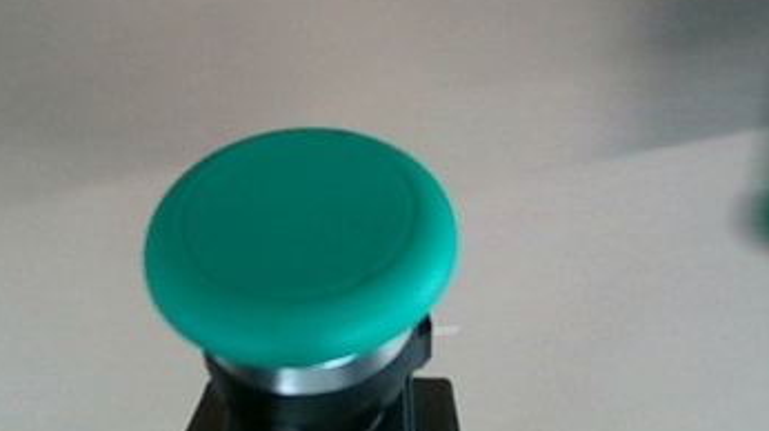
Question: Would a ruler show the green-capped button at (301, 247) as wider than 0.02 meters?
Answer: yes

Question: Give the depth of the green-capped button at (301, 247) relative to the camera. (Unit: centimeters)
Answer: Roughly 10.9 centimeters.

